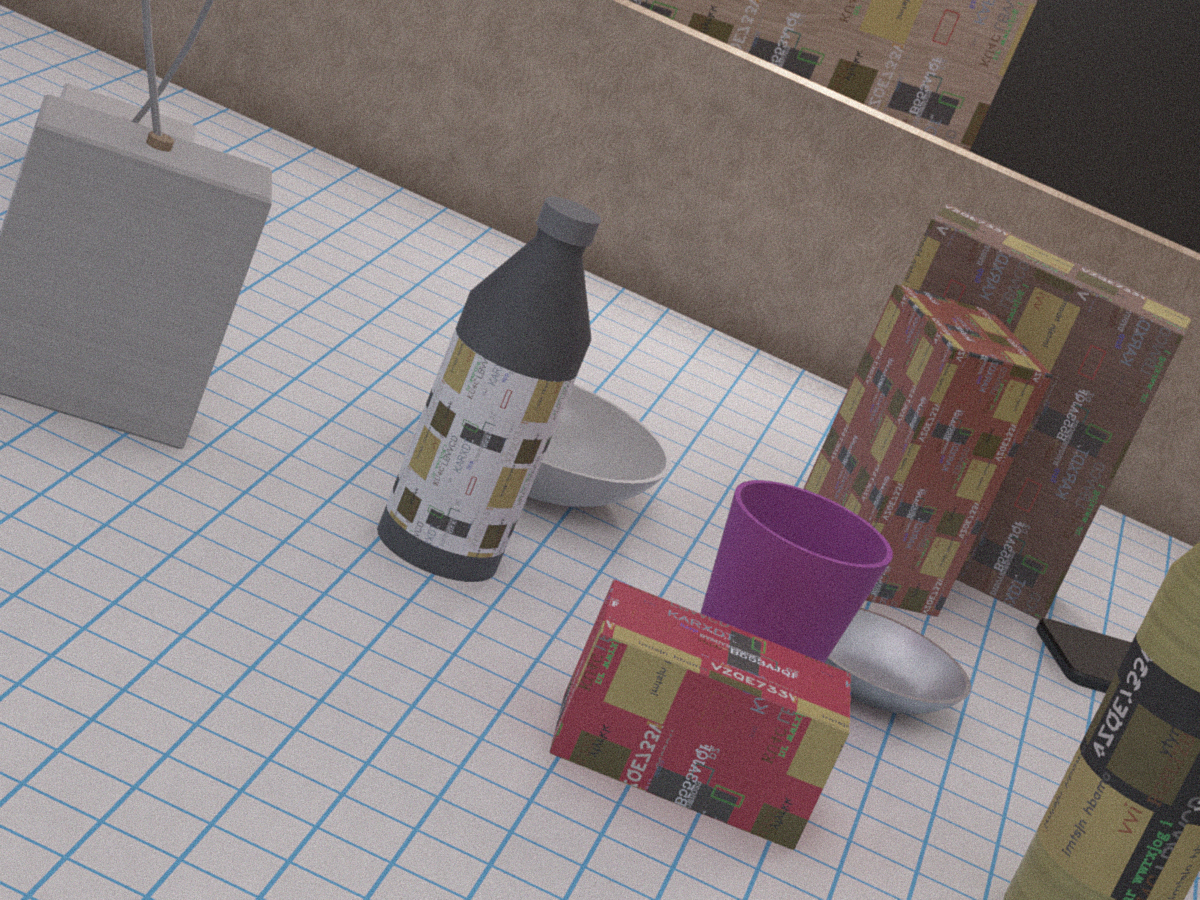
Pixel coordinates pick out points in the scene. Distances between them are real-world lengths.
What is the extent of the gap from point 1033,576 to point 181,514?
0.572 metres

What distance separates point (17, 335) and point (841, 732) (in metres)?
0.469

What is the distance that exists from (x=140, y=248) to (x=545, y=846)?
0.393 m

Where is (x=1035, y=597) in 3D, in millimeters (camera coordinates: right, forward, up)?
(266, 1731, -90)

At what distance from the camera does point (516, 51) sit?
202.6 centimetres

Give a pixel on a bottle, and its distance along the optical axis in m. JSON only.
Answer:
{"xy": [495, 404], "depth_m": 1.424}

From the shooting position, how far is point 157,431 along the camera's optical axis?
147.2 centimetres

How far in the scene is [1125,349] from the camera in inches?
66.06

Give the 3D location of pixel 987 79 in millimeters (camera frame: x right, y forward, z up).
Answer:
(594, 4343, 568)

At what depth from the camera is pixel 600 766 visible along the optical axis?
132.5 cm

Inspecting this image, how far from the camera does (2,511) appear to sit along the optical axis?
4.390 ft

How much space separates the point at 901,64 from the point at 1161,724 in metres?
3.084

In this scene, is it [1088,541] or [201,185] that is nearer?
[201,185]

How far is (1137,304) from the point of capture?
1692 millimetres

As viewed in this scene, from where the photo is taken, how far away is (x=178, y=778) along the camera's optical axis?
1.178 metres

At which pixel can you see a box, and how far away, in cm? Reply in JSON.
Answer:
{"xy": [929, 437], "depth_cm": 161.4}

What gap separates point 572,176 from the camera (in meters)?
2.042

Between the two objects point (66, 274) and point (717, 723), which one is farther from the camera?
point (66, 274)

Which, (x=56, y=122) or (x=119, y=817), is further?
(x=56, y=122)
